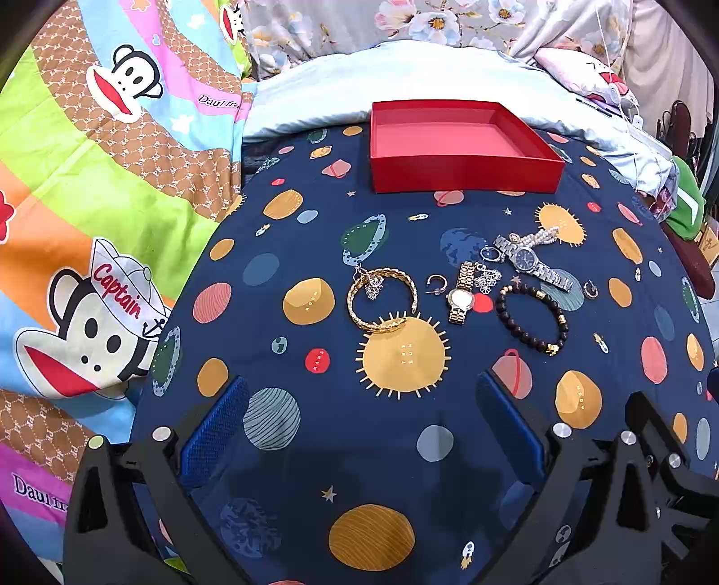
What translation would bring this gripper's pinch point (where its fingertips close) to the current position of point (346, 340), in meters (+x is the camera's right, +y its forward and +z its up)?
(-0.010, 0.079, -0.002)

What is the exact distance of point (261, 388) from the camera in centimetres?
19.5

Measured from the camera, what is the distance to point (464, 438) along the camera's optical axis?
0.507 feet

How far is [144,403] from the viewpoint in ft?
0.64

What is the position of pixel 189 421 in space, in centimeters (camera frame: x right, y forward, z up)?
(-5.6, 7.2, -4.3)

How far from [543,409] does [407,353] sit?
0.11m

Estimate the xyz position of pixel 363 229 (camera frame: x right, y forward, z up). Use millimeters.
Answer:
(4, 279, 65)

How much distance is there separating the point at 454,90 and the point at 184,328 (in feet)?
2.18

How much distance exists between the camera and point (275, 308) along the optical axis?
9.30 inches

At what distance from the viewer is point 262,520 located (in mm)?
133

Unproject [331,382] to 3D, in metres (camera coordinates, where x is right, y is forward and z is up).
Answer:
(-0.020, 0.192, -0.065)

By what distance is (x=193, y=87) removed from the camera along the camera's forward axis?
445mm

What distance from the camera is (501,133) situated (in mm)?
387

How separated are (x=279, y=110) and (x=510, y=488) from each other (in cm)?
69.2

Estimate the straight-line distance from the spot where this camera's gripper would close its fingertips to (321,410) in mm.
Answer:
74

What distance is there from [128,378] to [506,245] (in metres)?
0.43

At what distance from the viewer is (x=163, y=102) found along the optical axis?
359mm

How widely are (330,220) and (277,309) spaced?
0.386 feet

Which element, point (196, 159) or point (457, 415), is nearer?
point (457, 415)

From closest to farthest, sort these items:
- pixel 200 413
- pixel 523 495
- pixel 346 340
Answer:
pixel 200 413
pixel 523 495
pixel 346 340

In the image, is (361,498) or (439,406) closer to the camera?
(361,498)

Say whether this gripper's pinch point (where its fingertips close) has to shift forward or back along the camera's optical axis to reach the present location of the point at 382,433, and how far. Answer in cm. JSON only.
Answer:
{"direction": "forward", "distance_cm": 3.5}

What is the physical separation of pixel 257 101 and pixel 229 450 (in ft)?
2.62

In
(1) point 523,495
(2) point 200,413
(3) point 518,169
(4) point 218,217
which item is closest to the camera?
(2) point 200,413

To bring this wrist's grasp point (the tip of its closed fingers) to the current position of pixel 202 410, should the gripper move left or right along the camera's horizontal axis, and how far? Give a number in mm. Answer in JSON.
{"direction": "left", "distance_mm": 55}

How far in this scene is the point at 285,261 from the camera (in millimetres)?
268

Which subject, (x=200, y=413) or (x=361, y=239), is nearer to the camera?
(x=200, y=413)
